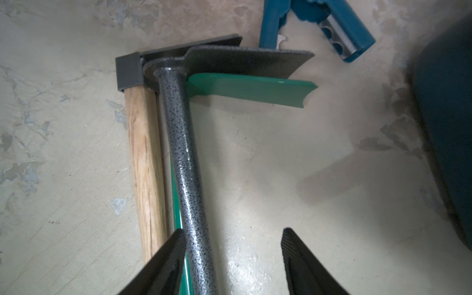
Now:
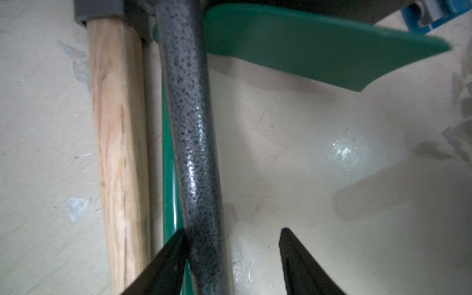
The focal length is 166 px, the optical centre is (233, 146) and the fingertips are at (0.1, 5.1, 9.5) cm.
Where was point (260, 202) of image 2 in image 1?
[241, 193]
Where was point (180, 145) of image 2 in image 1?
[174, 156]
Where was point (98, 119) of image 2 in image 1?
[132, 145]
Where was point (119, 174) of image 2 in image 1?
[145, 178]
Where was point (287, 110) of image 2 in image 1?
[256, 125]
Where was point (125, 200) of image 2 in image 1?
[149, 194]
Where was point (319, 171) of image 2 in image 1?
[284, 167]
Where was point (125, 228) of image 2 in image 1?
[149, 213]
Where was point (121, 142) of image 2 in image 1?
[145, 158]
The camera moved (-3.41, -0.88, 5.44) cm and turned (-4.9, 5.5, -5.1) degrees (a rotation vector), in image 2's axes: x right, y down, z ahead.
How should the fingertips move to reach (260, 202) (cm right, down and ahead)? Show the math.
Same point in image 1: (241, 193)
Lens distortion: small
Corrected for the turn = (241, 193) rotated by (4.9, -5.5, 5.1) degrees = (222, 178)
Disparity in x = 222 - 260 = -38 px
Pixels from centre = 222 - 233 = -11 px
Depth = (focal length · move right - pixels from centre · move ahead) / disparity = (166 · (-3.41) - (-11) · 5.44) / (-38) = (-566.06 - (-59.84)) / (-38) = -506.22 / (-38) = 13.3 cm
Right of the camera ≈ 2.2 cm
Down from the camera ≈ 4.2 cm
From the fingertips = (right, down, depth) - fingertips = (2.2, 4.2, 13.3) - (0.1, 5.1, 9.5) = (2.1, -0.9, 3.8) cm
Between the fingers? no
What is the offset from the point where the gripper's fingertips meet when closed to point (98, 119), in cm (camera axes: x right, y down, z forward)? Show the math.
Same point in image 1: (132, 145)
Lens distortion: small
Corrected for the turn = (132, 145) rotated by (4.9, -5.5, 5.1) degrees = (109, 120)
Disparity in x = 109 - 98 = 11 px
Pixels from centre = 109 - 233 = -124 px
Depth = (focal length · move right - pixels from centre · move ahead) / disparity = (166 · (-3.41) - (-124) · 5.44) / 11 = (-566.06 - (-674.56)) / 11 = 108.5 / 11 = 9.9 cm
Right of the camera = (x - centre x) · depth / focal length = (98 - 233) · 9.9 / 166 = -8.1 cm
Down from the camera = (y - centre y) · depth / focal length = (119 - 146) · 9.9 / 166 = -1.6 cm
From the fingertips = (right, down, depth) - fingertips = (-8.1, -1.6, 9.9) - (0.1, 5.1, 9.5) = (-8.2, -6.7, 0.4) cm
Between the fingers? no
